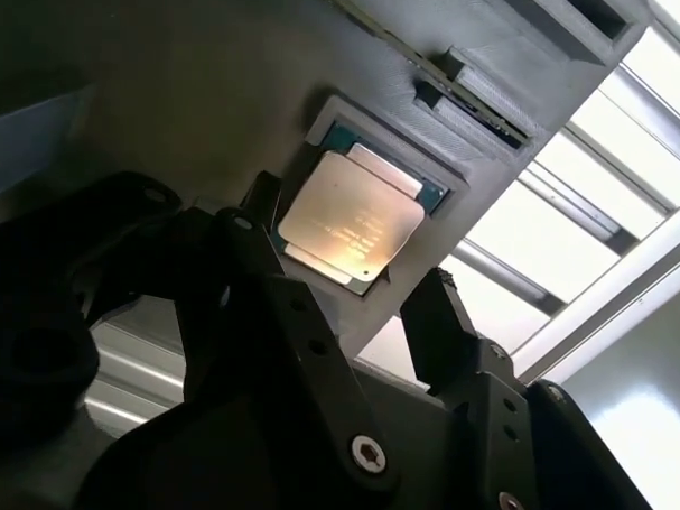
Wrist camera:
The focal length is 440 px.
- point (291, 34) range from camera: 140mm
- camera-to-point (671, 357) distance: 245mm
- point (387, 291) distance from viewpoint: 189mm
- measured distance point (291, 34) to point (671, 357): 258mm
